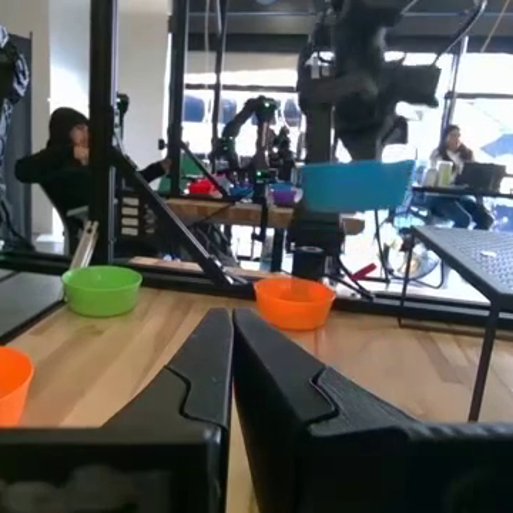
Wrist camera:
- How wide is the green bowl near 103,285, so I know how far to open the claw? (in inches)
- 4.2 inches.
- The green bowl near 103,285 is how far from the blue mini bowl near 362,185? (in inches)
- 16.6 inches.
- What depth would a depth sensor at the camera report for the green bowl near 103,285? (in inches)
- 28.6 inches.
